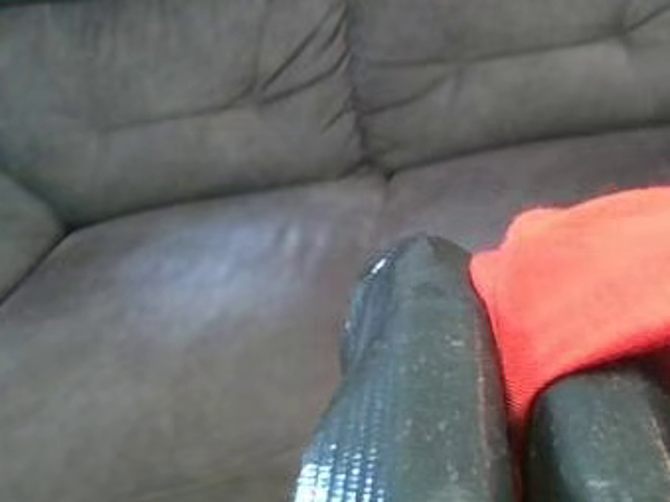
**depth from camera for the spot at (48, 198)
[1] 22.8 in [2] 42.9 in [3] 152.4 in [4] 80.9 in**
2

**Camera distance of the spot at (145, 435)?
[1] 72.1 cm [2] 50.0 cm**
1

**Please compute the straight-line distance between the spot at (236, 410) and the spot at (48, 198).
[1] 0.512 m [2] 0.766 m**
1

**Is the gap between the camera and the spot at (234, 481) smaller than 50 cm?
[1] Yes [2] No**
2

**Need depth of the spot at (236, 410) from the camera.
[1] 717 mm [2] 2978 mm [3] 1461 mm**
1

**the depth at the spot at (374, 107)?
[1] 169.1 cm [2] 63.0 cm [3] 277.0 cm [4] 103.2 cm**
4

